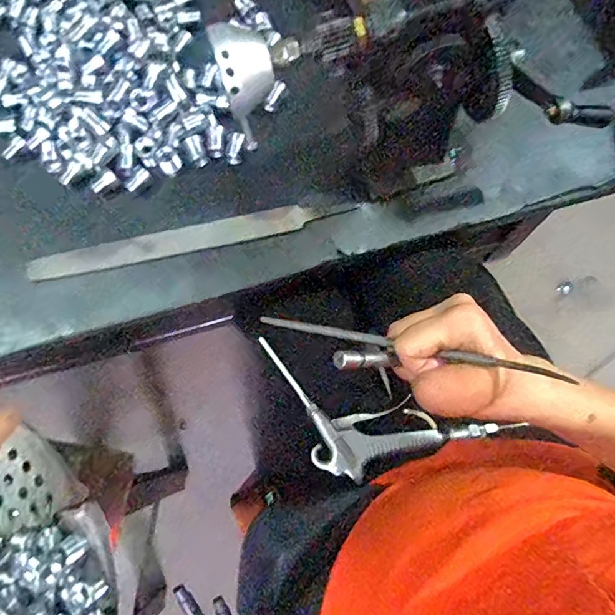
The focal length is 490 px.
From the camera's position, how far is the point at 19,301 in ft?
1.46

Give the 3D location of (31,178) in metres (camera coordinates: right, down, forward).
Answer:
(-0.260, -0.122, 0.459)

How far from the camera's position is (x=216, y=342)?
102.6 cm

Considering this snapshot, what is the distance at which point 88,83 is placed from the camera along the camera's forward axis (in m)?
0.45

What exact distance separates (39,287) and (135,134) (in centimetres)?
16.7

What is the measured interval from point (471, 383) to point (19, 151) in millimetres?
451

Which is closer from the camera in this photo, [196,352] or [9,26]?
[9,26]

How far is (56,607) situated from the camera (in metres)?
0.40

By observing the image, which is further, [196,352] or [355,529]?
[196,352]

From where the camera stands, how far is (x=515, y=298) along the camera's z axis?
1.18 m

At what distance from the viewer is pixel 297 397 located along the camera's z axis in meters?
0.49

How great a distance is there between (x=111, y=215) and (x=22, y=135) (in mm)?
119

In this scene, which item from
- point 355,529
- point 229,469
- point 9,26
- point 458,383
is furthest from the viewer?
point 229,469

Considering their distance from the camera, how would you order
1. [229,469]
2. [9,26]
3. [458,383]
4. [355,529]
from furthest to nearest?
[229,469] → [9,26] → [355,529] → [458,383]

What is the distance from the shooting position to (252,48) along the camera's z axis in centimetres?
28.9

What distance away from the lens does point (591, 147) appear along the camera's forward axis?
0.47 metres

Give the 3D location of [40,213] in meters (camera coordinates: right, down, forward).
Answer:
(-0.250, -0.089, 0.458)

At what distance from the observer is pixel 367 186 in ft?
1.50

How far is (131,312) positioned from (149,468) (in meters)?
0.59

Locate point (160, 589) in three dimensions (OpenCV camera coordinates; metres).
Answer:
(-0.259, 0.496, 0.860)

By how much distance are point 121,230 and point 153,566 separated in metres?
0.68

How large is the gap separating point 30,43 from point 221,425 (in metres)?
0.73
